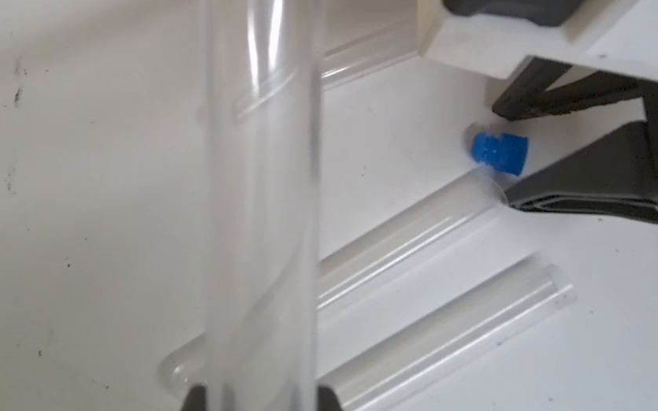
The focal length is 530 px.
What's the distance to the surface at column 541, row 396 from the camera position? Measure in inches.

It's about 8.8 inches away.

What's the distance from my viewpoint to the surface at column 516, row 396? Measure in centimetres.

22.3 centimetres from the camera.

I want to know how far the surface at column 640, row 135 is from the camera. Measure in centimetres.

About 17.9 centimetres.

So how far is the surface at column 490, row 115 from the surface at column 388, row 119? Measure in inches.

Somewhere around 1.8 inches.

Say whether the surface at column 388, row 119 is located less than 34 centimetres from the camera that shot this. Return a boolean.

True

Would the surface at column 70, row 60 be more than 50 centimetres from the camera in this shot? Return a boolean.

False

